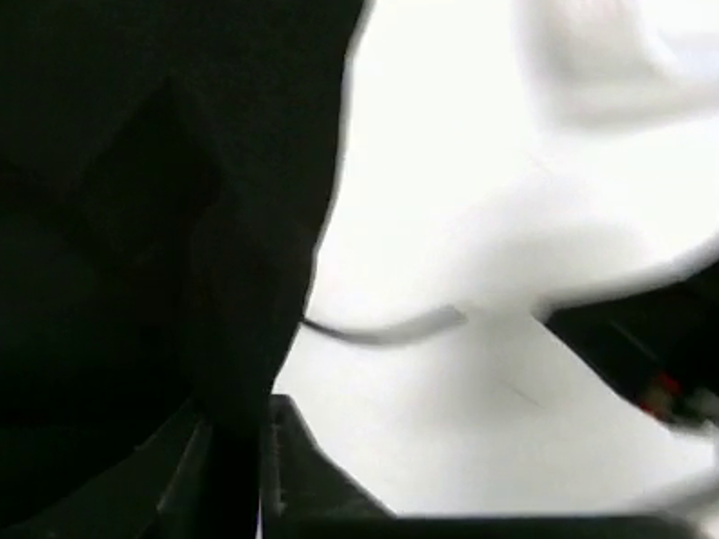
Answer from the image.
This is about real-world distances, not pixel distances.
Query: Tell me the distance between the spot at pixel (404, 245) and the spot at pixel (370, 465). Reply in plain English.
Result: approx 15.5 cm
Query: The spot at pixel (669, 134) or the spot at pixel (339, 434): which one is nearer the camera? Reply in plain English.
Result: Looks like the spot at pixel (339, 434).
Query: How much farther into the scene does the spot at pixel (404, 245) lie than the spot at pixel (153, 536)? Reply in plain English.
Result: I'd say 41.5 cm.
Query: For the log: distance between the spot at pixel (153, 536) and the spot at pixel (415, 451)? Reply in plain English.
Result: Somewhere around 45.6 cm.
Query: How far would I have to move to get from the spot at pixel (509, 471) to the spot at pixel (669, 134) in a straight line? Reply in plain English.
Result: Around 28.8 cm.
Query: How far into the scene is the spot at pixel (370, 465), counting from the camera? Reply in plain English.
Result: 49.5 cm or so.
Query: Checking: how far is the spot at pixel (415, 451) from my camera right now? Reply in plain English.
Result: I'd estimate 51.3 cm.
